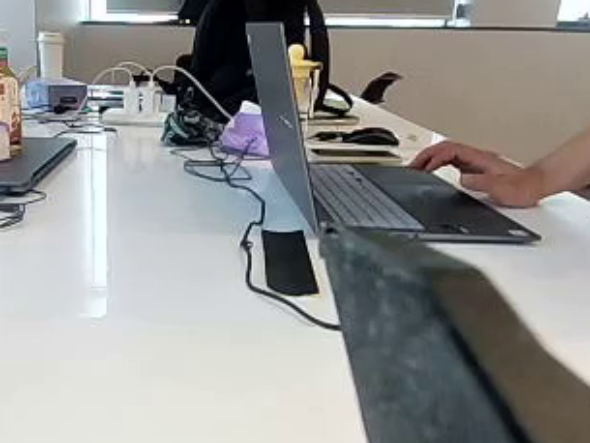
**I'm trying to tell which is farther from the camera, the spot at (558, 281) or the spot at (122, 426).**
the spot at (558, 281)

**Depth-wise, the spot at (503, 236) or the spot at (254, 438): which comes first?**
the spot at (254, 438)

**Is the spot at (53, 434) more remote from the camera than the spot at (360, 372)? Write 1 for yes and 0 for no.**
1

**Depth to the spot at (142, 202), please.**
749 mm

